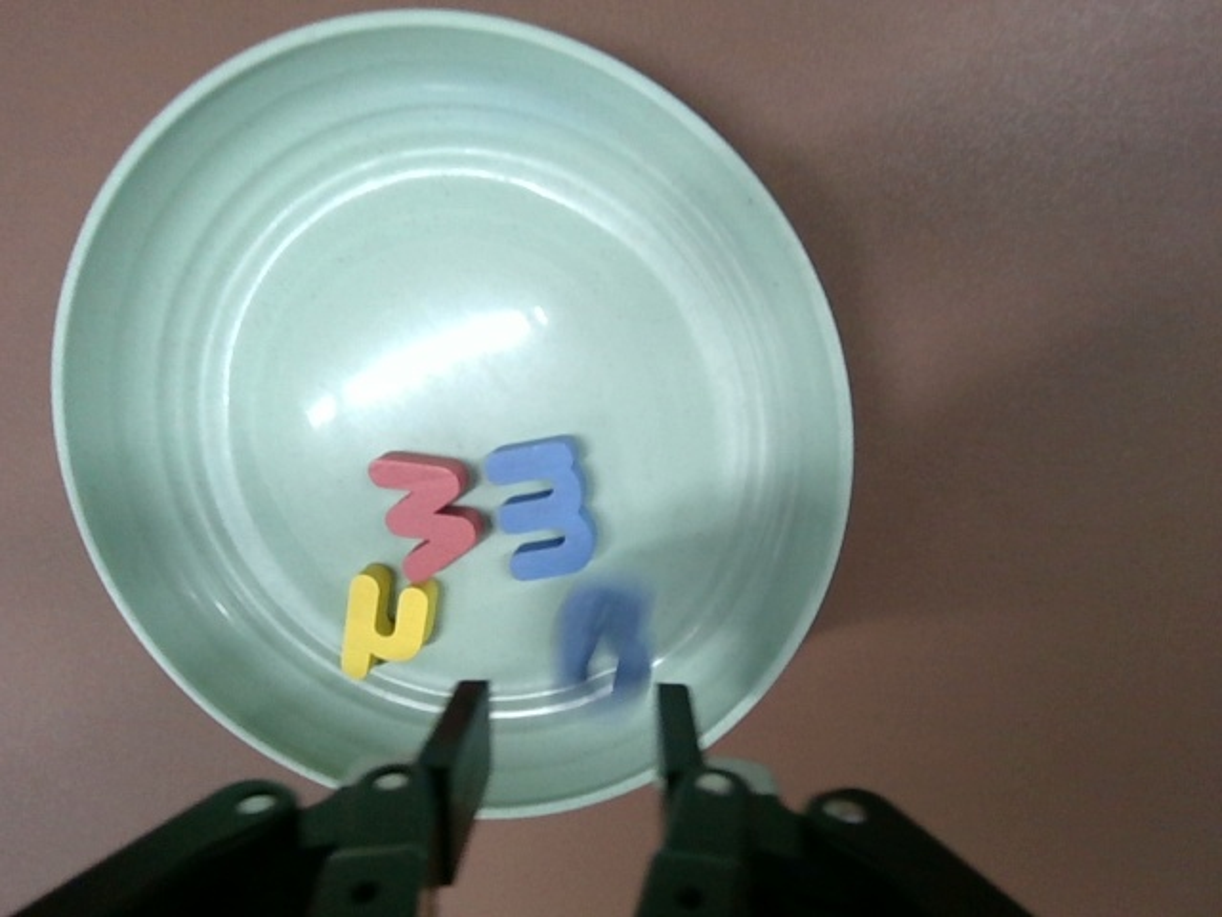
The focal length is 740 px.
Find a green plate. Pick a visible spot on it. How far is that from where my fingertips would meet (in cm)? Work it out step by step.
Where the fingertips would meet: pixel (570, 746), depth: about 16.4 cm
Green plate: pixel (440, 234), depth: about 18.8 cm
Ahead = object depth - fingertip depth = 18.8 - 16.4 = 2.4 cm
Right of the fingertips: about -3.5 cm
Down from the fingertips: about -12.1 cm
Straight-line distance = sqrt(ahead^2 + right^2 + down^2) = sqrt(2.4^2 + (-3.5)^2 + (-12.1)^2) = 12.8 cm
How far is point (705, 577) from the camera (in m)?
0.198
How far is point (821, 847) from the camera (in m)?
0.104
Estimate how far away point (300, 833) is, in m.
0.110
